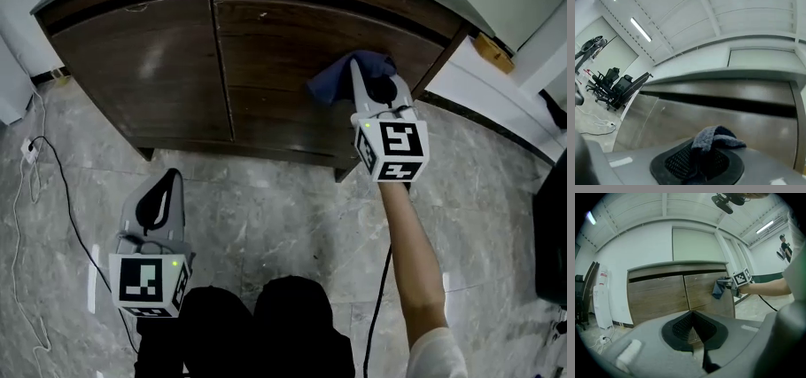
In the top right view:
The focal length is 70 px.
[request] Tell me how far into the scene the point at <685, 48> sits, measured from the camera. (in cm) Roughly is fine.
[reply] 218
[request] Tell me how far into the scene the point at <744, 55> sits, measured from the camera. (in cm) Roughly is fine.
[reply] 115
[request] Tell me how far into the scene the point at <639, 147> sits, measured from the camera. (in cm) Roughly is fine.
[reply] 16
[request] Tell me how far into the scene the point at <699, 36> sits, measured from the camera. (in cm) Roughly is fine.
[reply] 183
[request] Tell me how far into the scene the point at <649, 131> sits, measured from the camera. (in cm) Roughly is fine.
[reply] 18
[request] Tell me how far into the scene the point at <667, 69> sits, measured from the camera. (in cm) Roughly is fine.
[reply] 221
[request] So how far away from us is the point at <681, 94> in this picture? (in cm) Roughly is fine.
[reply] 20
